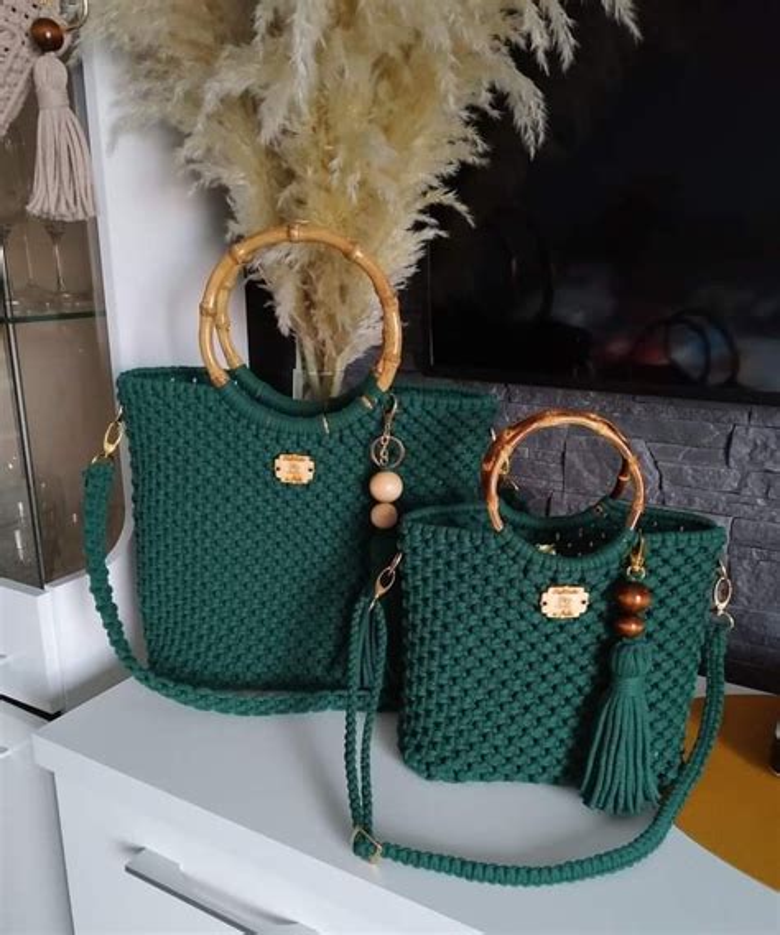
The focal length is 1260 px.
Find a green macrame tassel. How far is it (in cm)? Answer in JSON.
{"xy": [622, 738], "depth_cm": 91.6}
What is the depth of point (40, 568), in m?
1.199
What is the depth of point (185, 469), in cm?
104.5
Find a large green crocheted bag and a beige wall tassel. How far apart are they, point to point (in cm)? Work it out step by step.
Large green crocheted bag: pixel (265, 511), depth ~ 104.0 cm
Beige wall tassel: pixel (58, 142), depth ~ 105.3 cm
Difference in the image plane ~ 35.3 cm
Depth difference = 105.3 - 104.0 = 1.3 cm
Straight-line distance = sqrt(difference in the image plane**2 + depth difference**2) = sqrt(35.3**2 + 1.3**2) = 35.3 cm
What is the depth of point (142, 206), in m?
1.137
